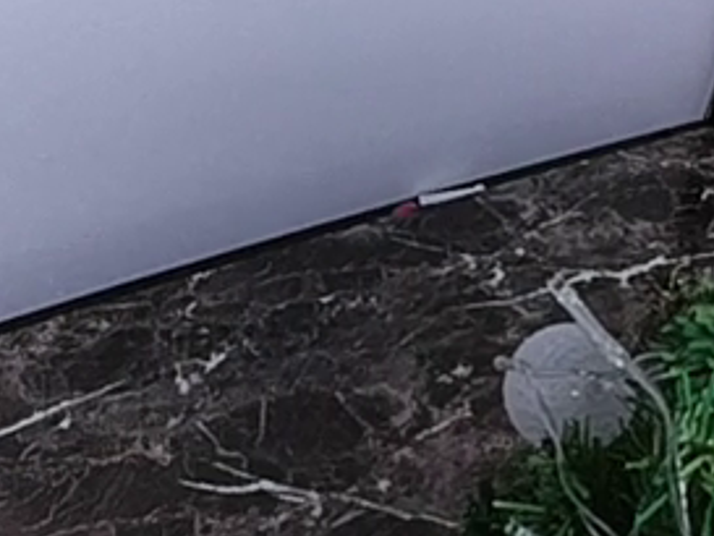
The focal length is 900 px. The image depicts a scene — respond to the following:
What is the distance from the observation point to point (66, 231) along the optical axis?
1.987ft

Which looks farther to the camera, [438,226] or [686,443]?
[438,226]

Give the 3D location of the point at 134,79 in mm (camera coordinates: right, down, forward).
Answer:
(-148, -121, 572)

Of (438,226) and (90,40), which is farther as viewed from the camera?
(438,226)

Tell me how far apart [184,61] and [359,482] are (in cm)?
29.5

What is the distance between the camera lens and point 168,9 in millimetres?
557

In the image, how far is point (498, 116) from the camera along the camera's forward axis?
766 millimetres

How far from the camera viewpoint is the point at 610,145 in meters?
0.847

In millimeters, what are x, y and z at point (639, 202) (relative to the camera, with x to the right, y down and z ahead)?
(243, -57, 748)

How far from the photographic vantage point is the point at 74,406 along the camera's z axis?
52.9cm

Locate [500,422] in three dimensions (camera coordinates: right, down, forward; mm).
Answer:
(86, 94, 537)

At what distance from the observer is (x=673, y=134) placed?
2.829 ft

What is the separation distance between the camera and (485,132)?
0.769m

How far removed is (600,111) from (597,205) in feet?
0.464

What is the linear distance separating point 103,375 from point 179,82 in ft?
0.647

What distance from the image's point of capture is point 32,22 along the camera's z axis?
51.2 cm

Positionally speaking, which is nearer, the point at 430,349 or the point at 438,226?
the point at 430,349

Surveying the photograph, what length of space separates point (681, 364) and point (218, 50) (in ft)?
1.501

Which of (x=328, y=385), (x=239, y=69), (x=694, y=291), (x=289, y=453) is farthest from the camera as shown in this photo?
(x=694, y=291)

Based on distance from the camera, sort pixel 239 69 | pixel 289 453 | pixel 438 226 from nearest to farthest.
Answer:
pixel 289 453, pixel 239 69, pixel 438 226

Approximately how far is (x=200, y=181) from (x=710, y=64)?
1.852 feet

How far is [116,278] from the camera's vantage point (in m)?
0.650

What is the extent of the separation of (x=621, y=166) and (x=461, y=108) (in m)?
0.172
